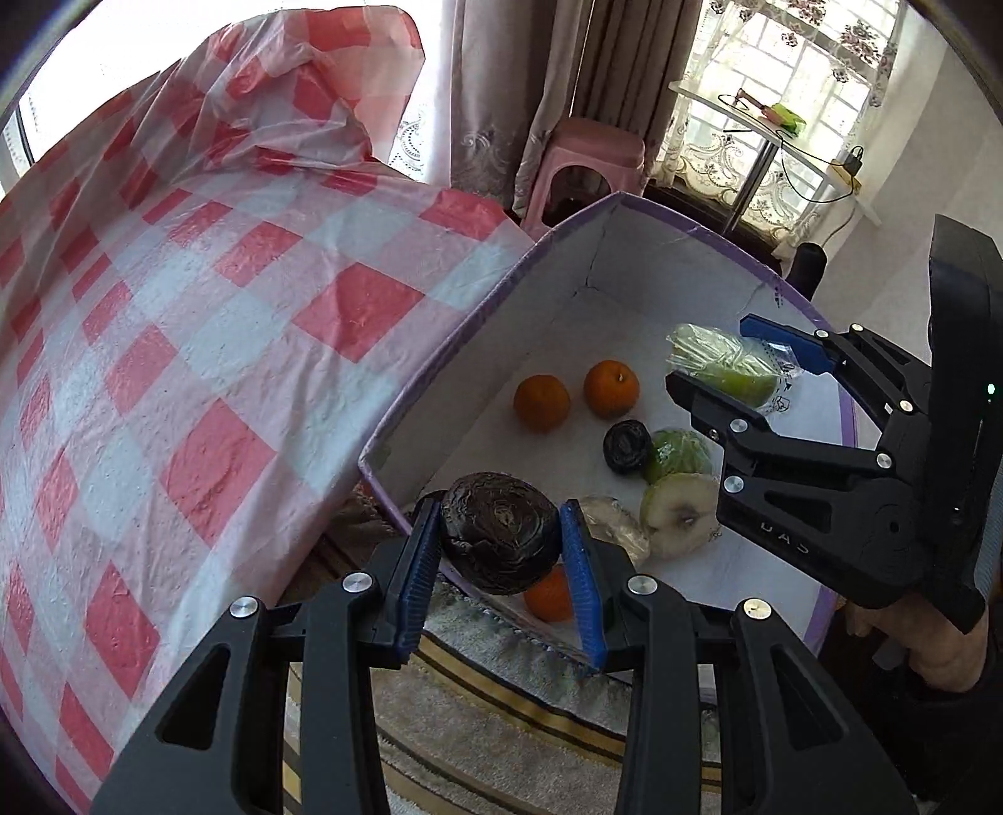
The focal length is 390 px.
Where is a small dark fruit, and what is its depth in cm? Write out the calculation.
Location: (628, 444)
Endpoints: (624, 420), (631, 474)
Apparent size = sqrt((631 - 624)^2 + (474 - 420)^2) = 54 px
Physical size: about 4.0 cm
Distance from the camera = focal length * physical size / apparent size = 390 * 4.0 / 54 = 28.9 cm
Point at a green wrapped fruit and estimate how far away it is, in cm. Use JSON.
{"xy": [681, 452], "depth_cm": 26.3}
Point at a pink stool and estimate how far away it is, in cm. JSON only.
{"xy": [596, 157], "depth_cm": 87.0}
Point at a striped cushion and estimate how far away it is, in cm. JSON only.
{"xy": [502, 721], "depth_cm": 11.2}
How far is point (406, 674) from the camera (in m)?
0.12
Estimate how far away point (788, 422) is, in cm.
29.1
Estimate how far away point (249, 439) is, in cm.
15.2
